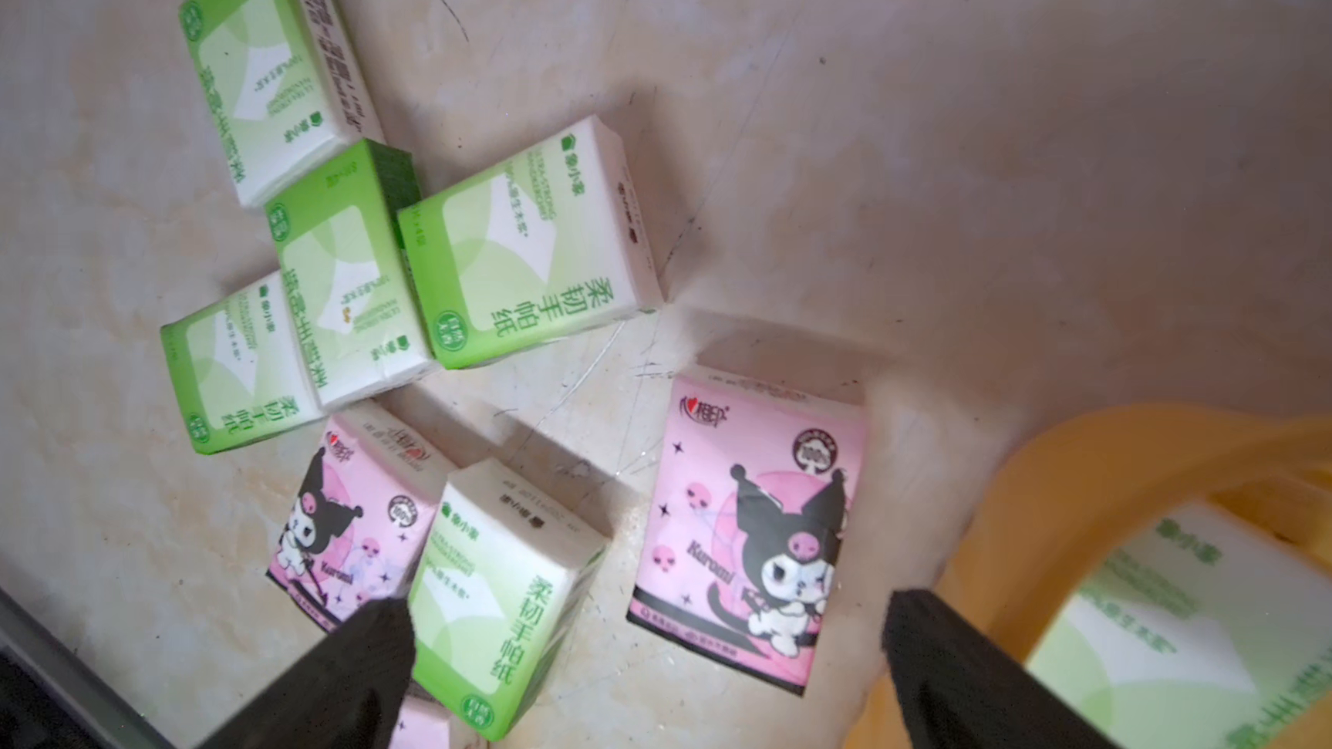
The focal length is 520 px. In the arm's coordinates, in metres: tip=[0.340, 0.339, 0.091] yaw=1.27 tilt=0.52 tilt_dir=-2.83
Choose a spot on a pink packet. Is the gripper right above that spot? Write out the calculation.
Pink packet: pixel (763, 450)
Spot straight below the gripper: (698, 533)
Gap right in the picture ≈ 0.017 m
Gap up in the picture ≈ 0.022 m
Picture right, in the arm's axes = (cos(yaw), sin(yaw)) = (cos(1.27), sin(1.27)) = (0.296, 0.955)
Picture up, in the arm's axes = (-sin(yaw), cos(yaw)) = (-0.955, 0.296)
Move = gap right × picture right + gap up × picture up = 0.017 × (0.296, 0.955) + 0.022 × (-0.955, 0.296) = (-0.016, 0.023) m
Target = tip + move = (0.340, 0.339) + (-0.016, 0.023) = (0.324, 0.362) m
Length of the move = √((-0.016)² + 0.023²) = 0.028 m
Lined up (within 0.02 m)? 0.028 ≥ 0.02, so no
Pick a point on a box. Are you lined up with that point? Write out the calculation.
Box: pixel (527, 247)
Spot straight below the gripper: (698, 533)
Gap right in the picture ≈ -0.051 m
Gap up in the picture ≈ 0.074 m
Picture right, in the arm's axes = (cos(yaw), sin(yaw)) = (cos(1.27), sin(1.27)) = (0.296, 0.955)
Picture up, in the arm's axes = (-sin(yaw), cos(yaw)) = (-0.955, 0.296)
Move = gap right × picture right + gap up × picture up = -0.051 × (0.296, 0.955) + 0.074 × (-0.955, 0.296) = (-0.086, -0.027) m
Target = tip + move = (0.340, 0.339) + (-0.086, -0.027) = (0.254, 0.312) m
Length of the move = √((-0.086)² + (-0.027)²) = 0.090 m
Lined up (within 0.02 m)? 0.090 ≥ 0.02, so no
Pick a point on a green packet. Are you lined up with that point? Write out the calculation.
Green packet: pixel (244, 395)
Spot straight below the gripper: (698, 533)
Gap right in the picture ≈ -0.176 m
Gap up in the picture ≈ 0.027 m
Picture right, in the arm's axes = (cos(yaw), sin(yaw)) = (cos(1.27), sin(1.27)) = (0.296, 0.955)
Picture up, in the arm's axes = (-sin(yaw), cos(yaw)) = (-0.955, 0.296)
Move = gap right × picture right + gap up × picture up = -0.176 × (0.296, 0.955) + 0.027 × (-0.955, 0.296) = (-0.078, -0.160) m
Target = tip + move = (0.340, 0.339) + (-0.078, -0.160) = (0.262, 0.179) m
Length of the move = √((-0.078)² + (-0.160)²) = 0.178 m
Lined up (within 0.02 m)? 0.178 ≥ 0.02, so no
